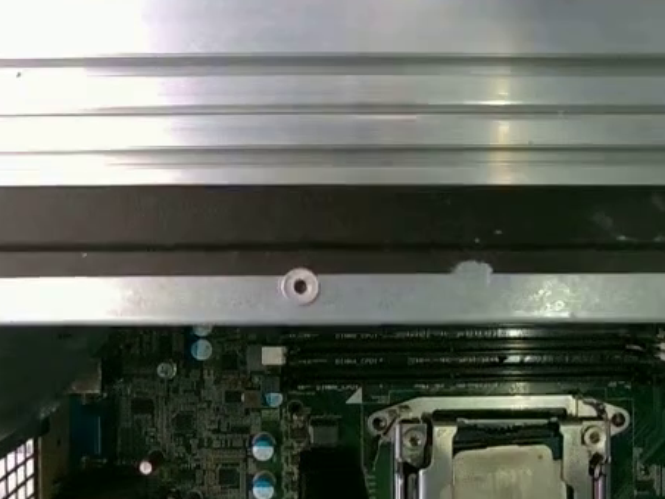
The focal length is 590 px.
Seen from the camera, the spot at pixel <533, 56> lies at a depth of 26 centimetres.
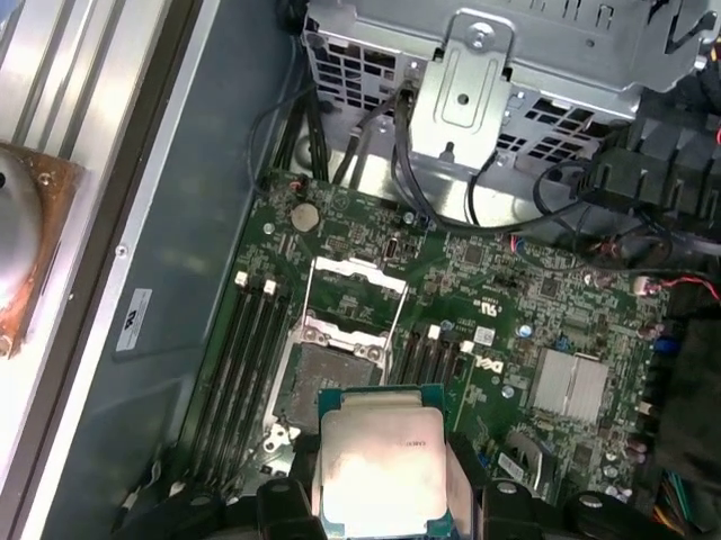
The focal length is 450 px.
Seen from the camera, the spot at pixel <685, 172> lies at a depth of 25 centimetres.
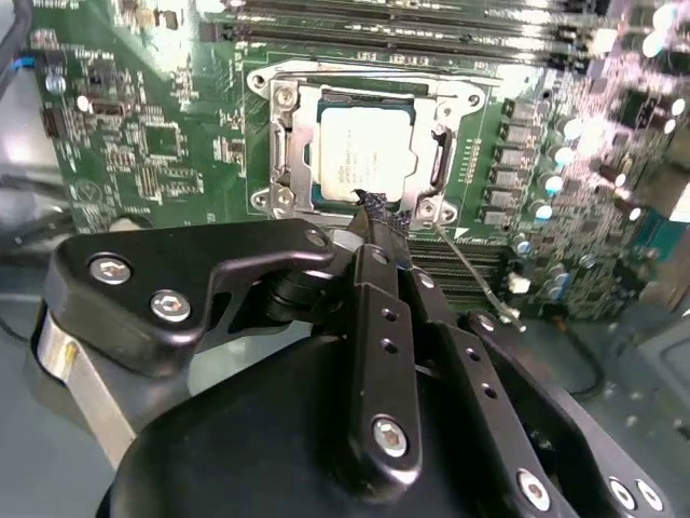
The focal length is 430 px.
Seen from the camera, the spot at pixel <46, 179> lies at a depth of 22 centimetres.
